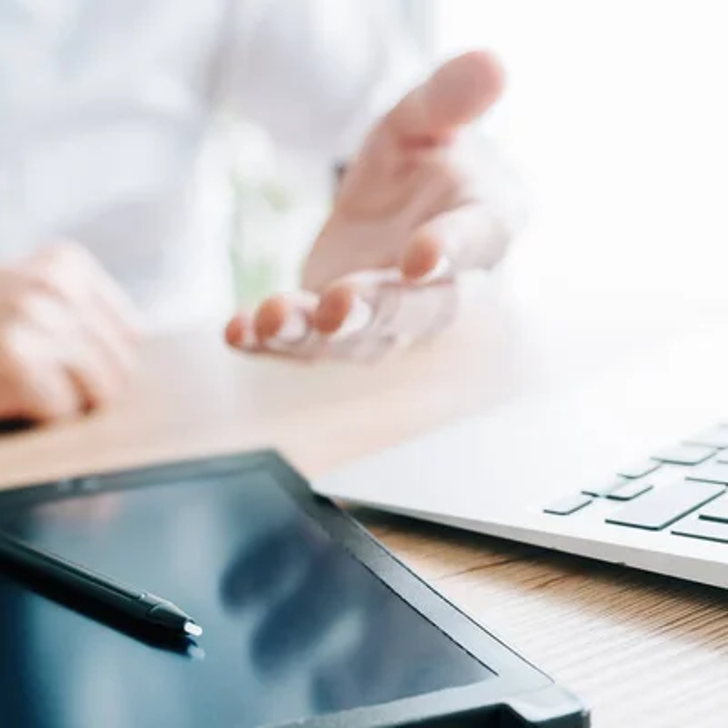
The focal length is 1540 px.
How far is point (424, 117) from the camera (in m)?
0.66
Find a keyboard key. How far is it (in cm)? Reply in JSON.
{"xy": [665, 505], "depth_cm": 48.2}
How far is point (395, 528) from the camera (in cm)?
53.8
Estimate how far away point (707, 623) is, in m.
0.46
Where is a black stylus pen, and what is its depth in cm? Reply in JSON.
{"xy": [73, 577], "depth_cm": 49.4}
